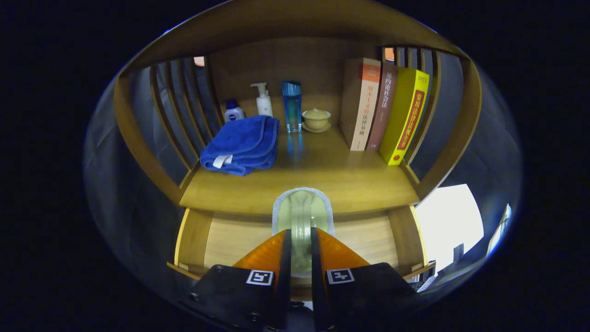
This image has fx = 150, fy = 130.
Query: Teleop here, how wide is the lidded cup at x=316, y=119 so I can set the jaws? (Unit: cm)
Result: Roughly 7.2 centimeters
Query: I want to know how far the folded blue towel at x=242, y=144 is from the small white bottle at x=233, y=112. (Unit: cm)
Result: Roughly 18.4 centimeters
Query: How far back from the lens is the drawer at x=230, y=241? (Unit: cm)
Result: Roughly 31.6 centimeters
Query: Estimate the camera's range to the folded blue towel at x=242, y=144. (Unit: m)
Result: Roughly 0.310 meters
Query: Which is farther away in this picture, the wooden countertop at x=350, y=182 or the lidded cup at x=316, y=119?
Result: The lidded cup
